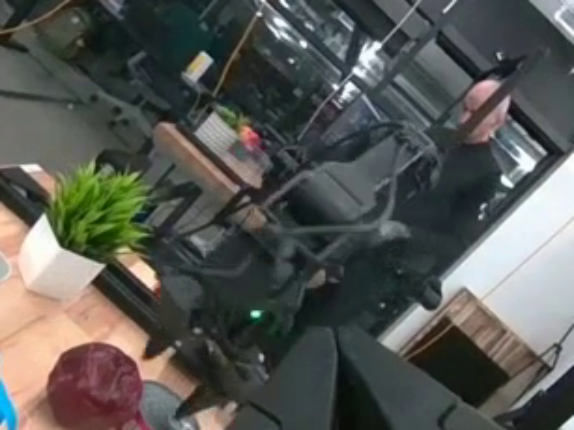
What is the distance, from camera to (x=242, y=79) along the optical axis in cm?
464.4

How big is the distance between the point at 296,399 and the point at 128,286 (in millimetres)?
787

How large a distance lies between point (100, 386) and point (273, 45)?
170.67 inches

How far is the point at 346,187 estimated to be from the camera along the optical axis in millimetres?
602

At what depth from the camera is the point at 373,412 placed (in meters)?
0.077

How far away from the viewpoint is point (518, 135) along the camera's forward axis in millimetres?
4937

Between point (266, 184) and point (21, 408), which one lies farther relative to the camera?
point (266, 184)

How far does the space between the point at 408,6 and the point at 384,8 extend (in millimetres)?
187

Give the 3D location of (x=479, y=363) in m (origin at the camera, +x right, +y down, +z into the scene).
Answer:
(1.604, 1.241, 4.993)

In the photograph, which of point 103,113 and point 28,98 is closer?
point 28,98

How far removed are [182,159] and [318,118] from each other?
2.720m

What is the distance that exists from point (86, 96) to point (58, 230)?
443.4cm

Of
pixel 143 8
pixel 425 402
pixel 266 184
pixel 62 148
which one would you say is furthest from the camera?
pixel 143 8

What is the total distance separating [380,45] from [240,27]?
1066mm

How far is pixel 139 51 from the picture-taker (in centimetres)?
469.8

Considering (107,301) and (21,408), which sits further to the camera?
(107,301)

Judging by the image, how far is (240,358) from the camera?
591 mm

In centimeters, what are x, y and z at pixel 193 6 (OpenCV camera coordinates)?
(-70.0, -154.9, 459.9)

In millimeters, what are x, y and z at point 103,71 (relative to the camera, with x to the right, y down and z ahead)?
(-1421, -1103, 4744)

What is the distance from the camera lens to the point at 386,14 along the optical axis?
4652 millimetres

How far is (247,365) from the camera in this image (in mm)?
593

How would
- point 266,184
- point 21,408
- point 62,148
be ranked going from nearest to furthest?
point 21,408
point 266,184
point 62,148

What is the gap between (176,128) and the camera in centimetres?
217.4
